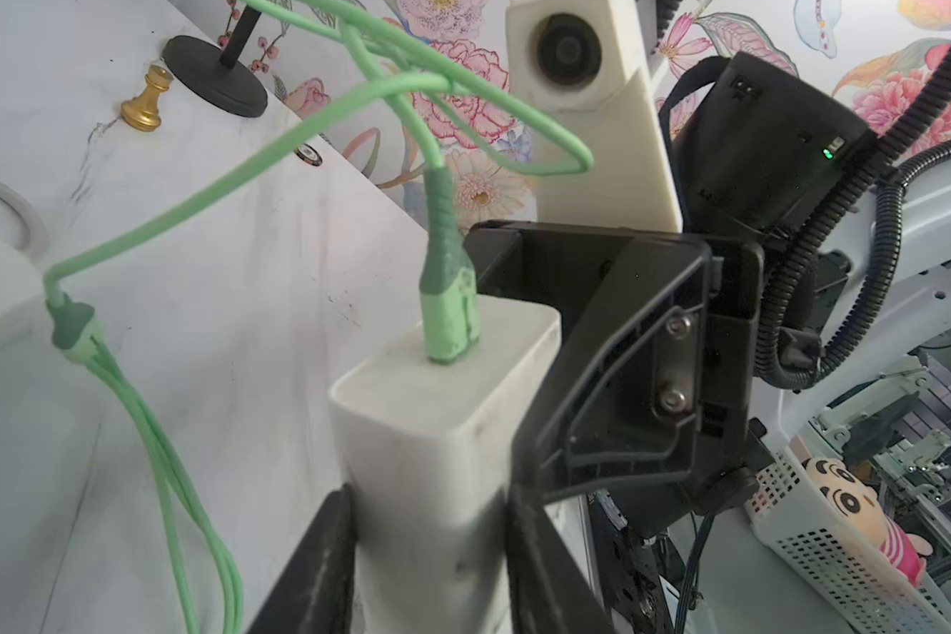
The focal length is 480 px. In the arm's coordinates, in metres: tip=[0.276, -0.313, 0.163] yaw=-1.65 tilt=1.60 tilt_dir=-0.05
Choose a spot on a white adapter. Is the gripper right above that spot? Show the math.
White adapter: pixel (421, 423)
Spot straight below the gripper: (434, 519)
Gap right in the image ~ -0.020 m
Gap up in the image ~ -0.007 m, after correcting for the viewing angle (in raw pixels, the point is above the landing spot)
Image right, in the arm's axes = (cos(yaw), sin(yaw)) = (cos(-1.65), sin(-1.65)) = (-0.079, -0.997)
Image up, in the arm's axes = (-sin(yaw), cos(yaw)) = (0.997, -0.079)
Move = gap right * image right + gap up * image up = -0.020 * (-0.079, -0.997) + (-0.007) * (0.997, -0.079) = (-0.005, 0.020) m
Target = tip + move = (0.276, -0.313) + (-0.005, 0.020) = (0.271, -0.293) m
Distance to move = sqrt((-0.005)**2 + 0.020**2) = 0.021 m
Lined up (within 0.02 m)? 0.021 >= 0.02, so no
